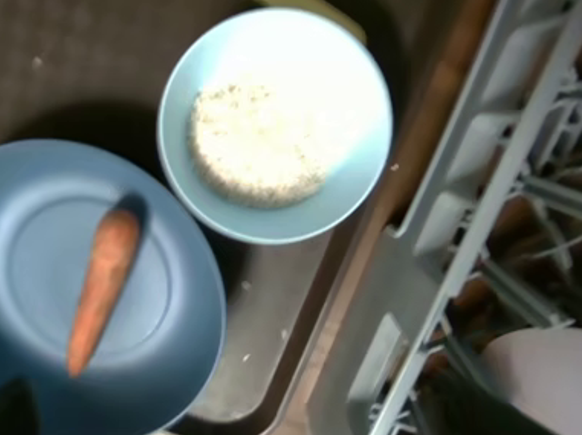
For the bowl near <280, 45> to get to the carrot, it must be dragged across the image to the left.
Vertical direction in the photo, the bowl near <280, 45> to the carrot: down.
